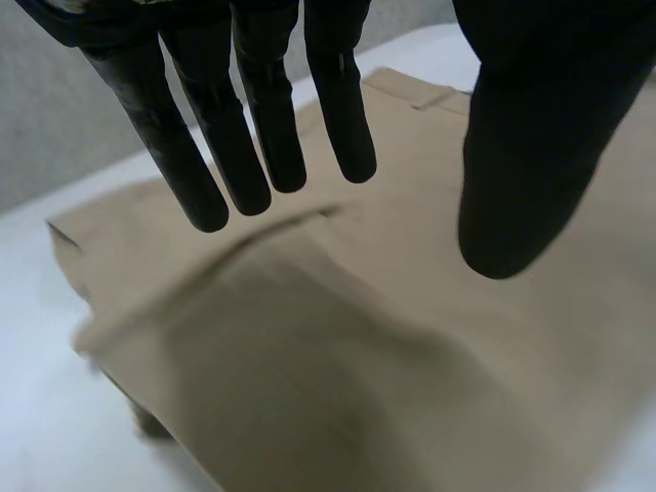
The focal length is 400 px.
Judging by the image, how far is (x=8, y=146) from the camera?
2.023 ft

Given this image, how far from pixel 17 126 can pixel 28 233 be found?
0.624ft

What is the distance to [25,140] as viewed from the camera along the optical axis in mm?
625

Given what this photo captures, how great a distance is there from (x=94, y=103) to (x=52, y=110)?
6.2 centimetres

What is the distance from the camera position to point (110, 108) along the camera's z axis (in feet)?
2.209

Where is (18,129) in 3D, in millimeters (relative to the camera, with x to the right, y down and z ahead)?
(-479, -185, 616)

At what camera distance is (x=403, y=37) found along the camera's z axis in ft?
3.058

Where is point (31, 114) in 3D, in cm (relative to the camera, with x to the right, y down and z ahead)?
(-46.2, -21.0, 61.8)

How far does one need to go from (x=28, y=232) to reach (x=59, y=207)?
2.48 inches

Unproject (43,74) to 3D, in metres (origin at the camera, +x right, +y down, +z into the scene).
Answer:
(-0.436, -0.268, 0.610)

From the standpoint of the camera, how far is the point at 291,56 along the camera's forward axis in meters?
0.816

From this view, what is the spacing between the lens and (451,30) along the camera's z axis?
920mm

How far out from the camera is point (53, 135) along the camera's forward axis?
64.4 centimetres

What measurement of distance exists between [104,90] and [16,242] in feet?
0.940

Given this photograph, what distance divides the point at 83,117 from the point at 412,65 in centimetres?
59.6

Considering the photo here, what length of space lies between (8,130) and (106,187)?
0.533 ft

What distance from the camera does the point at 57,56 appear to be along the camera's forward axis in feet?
2.006

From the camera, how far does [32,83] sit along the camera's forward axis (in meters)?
0.607
